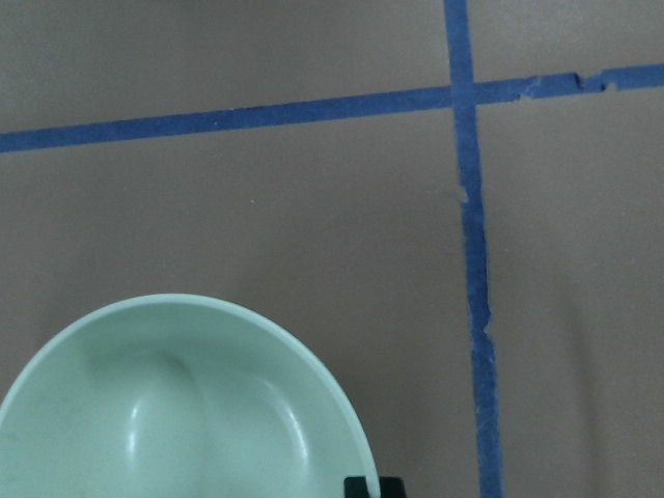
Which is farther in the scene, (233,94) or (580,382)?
(233,94)

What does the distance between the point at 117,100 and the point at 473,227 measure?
179 millimetres

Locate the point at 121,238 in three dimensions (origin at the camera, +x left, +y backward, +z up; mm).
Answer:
(101, -230, 4)

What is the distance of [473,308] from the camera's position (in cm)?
20.6

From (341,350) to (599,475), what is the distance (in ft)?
0.384

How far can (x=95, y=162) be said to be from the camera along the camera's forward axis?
0.766ft

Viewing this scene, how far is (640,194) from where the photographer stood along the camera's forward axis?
7.83 inches

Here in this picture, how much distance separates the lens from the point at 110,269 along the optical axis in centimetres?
23.0

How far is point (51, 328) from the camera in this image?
23.3 cm

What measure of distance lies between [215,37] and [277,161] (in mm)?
68

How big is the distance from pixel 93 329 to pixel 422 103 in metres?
0.165

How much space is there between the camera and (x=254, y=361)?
197 millimetres

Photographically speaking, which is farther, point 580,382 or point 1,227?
point 1,227

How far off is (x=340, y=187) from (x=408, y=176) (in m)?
0.030

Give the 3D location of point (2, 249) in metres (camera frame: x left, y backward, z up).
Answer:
(0.165, -0.238, -0.001)

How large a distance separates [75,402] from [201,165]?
0.114 metres

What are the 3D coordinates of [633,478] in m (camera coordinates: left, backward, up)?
(-0.122, -0.194, -0.094)

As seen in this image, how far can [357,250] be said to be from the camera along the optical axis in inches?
8.42

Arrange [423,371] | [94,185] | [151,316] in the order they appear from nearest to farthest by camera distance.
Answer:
[151,316], [423,371], [94,185]

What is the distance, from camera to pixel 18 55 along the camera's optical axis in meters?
0.242

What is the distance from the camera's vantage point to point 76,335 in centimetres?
18.3

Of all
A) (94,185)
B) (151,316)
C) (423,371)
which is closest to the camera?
(151,316)
